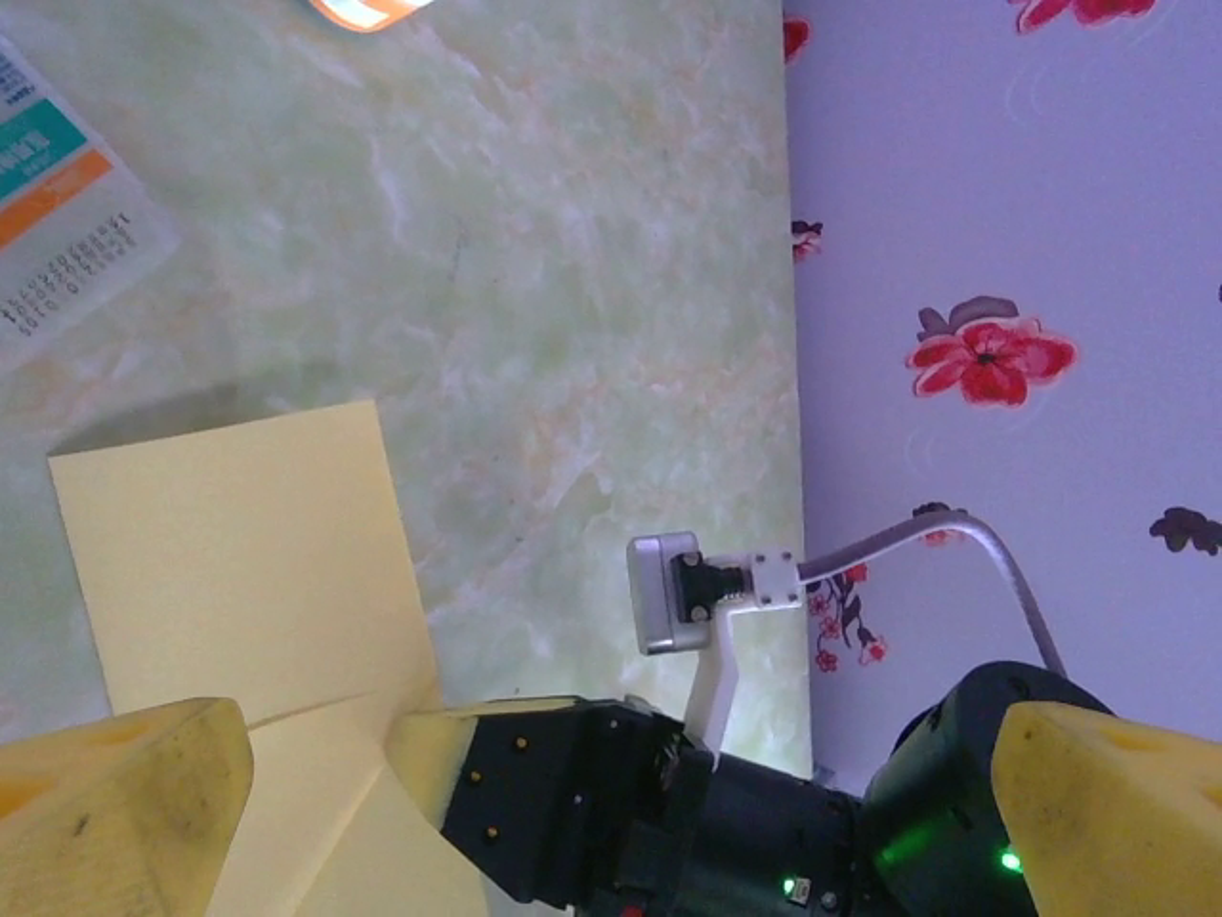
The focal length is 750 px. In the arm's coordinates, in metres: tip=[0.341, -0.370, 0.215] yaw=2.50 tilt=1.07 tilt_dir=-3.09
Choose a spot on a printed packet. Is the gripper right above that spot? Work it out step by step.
Printed packet: pixel (48, 211)
Going straight down, the gripper lands at: (57, 589)
Gap right in the image ≈ -0.011 m
Gap up in the image ≈ 0.105 m
Image right, in the arm's axes = (cos(yaw), sin(yaw)) = (cos(2.50), sin(2.50)) = (-0.801, 0.598)
Image up, in the arm's axes = (-sin(yaw), cos(yaw)) = (-0.598, -0.801)
Move = gap right * image right + gap up * image up = -0.011 * (-0.801, 0.598) + 0.105 * (-0.598, -0.801) = (-0.054, -0.091) m
Goal = tip + move = (0.341, -0.370) + (-0.054, -0.091) = (0.287, -0.461) m
Distance to move = sqrt((-0.054)^2 + (-0.091)^2) = 0.106 m
Lined up (within 0.02 m)? 0.106 >= 0.02, so no
